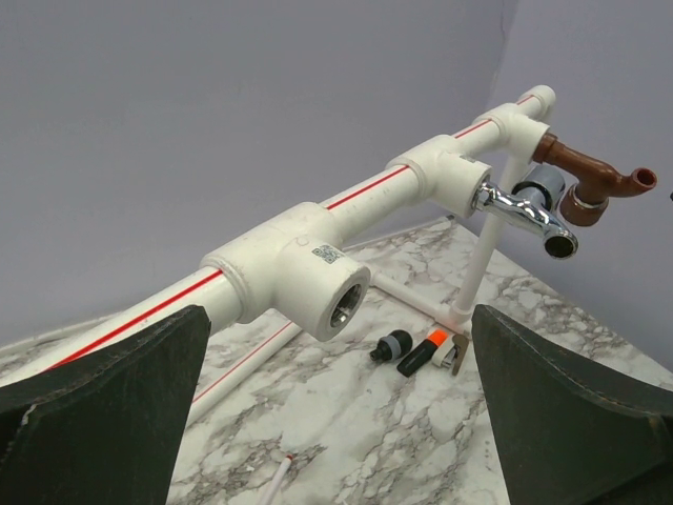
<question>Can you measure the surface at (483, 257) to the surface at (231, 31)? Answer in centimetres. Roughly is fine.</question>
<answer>~44 cm</answer>
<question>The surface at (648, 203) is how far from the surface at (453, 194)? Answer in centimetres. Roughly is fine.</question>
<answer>~60 cm</answer>
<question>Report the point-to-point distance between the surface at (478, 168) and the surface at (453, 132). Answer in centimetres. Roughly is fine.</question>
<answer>~66 cm</answer>
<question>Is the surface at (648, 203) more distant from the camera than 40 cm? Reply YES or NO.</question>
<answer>YES</answer>
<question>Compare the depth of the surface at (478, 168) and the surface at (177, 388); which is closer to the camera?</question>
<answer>The surface at (177, 388)</answer>
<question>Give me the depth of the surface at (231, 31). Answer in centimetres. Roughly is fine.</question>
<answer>~56 cm</answer>
